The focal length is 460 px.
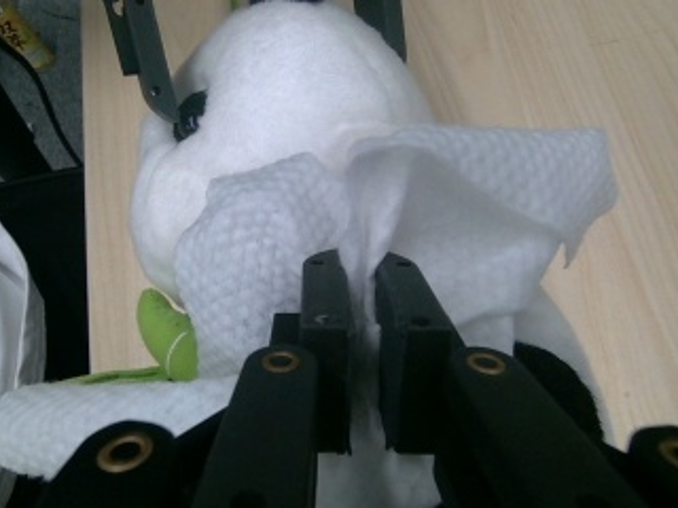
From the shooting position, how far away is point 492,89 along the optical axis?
28.4 cm

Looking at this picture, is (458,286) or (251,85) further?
(251,85)

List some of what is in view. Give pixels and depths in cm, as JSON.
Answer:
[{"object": "white textured wipe", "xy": [475, 180], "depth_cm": 11.1}]

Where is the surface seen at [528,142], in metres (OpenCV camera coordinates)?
(0.045, -0.027, 0.113)

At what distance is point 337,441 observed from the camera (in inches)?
3.08

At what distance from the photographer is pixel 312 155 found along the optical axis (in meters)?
0.123

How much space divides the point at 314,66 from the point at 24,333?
0.281 m

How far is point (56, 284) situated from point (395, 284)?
0.335 meters

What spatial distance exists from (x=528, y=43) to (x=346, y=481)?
0.295m

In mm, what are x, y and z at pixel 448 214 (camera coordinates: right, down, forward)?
(27, -10, 116)

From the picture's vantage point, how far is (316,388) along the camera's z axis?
0.065 m

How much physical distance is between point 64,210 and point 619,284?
40.0cm

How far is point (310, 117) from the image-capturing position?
13.8 cm

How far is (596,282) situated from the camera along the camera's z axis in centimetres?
24.8

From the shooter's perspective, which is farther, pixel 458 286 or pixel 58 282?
pixel 58 282

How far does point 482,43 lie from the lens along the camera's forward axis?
295 mm

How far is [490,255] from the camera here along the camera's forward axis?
124mm

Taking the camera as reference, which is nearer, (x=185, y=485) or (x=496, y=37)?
(x=185, y=485)
